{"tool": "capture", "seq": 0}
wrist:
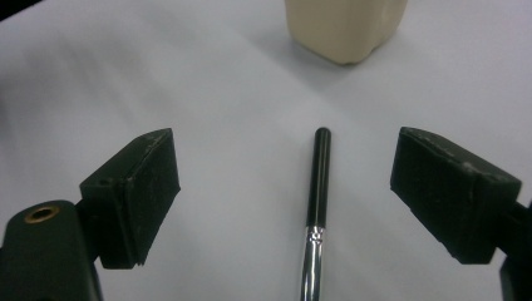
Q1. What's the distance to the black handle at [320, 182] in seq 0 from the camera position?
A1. Around 17.7 centimetres.

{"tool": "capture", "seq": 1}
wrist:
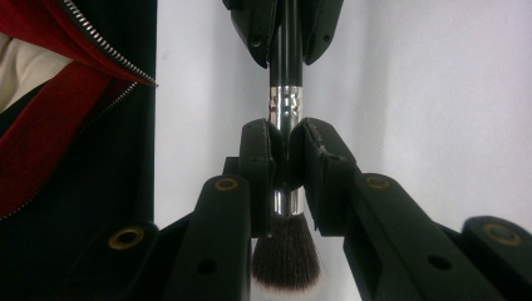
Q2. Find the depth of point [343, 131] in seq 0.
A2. I'd say 20.1 centimetres.

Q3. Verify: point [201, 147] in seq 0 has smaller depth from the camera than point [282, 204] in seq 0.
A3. Nope

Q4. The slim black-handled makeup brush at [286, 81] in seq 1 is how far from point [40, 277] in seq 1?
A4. That's roughly 20.7 centimetres.

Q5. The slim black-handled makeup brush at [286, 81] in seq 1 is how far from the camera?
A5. I'd estimate 8.3 centimetres.

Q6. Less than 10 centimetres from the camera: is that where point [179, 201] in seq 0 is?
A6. Nope

